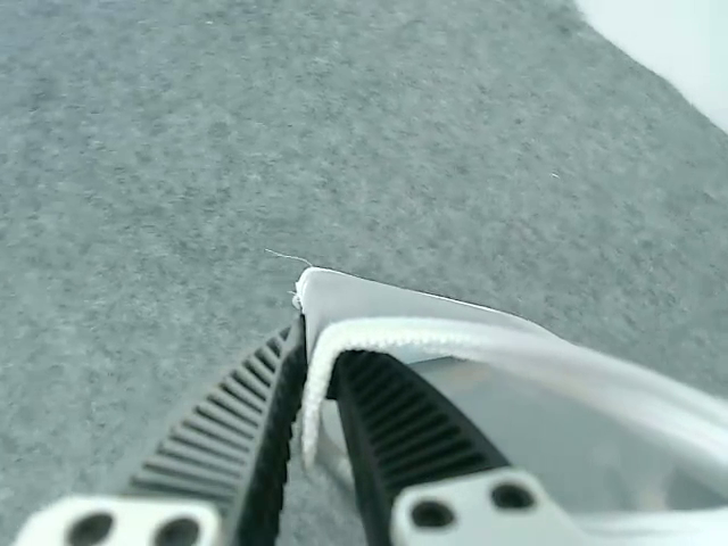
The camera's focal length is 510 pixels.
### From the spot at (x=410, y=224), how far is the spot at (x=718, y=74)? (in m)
0.27 metres

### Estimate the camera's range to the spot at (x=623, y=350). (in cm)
31 centimetres

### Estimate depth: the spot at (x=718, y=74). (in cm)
39 centimetres

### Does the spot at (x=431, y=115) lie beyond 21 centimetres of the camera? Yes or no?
yes

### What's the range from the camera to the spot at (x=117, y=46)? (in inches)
13 inches

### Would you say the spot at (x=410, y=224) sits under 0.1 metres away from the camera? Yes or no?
no

